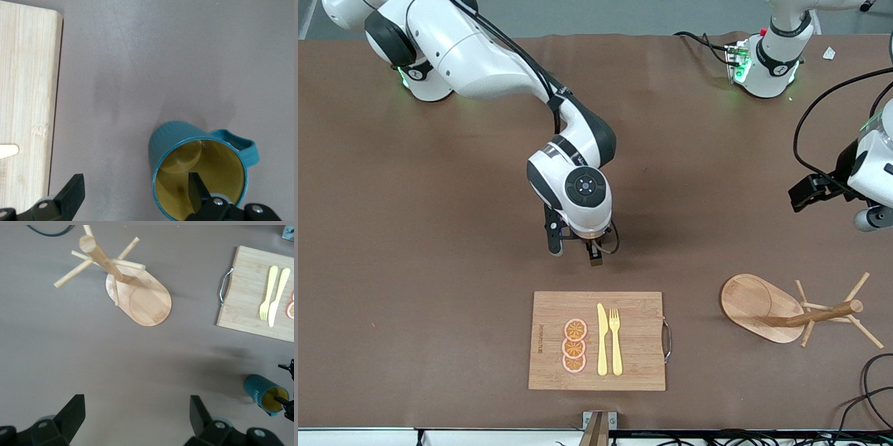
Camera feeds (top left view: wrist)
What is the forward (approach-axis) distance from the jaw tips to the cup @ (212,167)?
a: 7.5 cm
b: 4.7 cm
b
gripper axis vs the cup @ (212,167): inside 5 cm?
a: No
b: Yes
a
